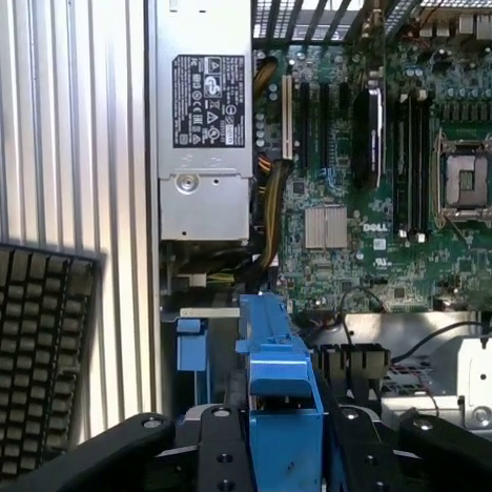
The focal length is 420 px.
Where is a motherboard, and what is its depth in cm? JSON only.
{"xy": [437, 228], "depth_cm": 45.1}
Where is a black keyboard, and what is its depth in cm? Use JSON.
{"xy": [31, 296], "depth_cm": 43.2}
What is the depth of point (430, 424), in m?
0.101
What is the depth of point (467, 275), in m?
0.455
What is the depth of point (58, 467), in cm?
8.2
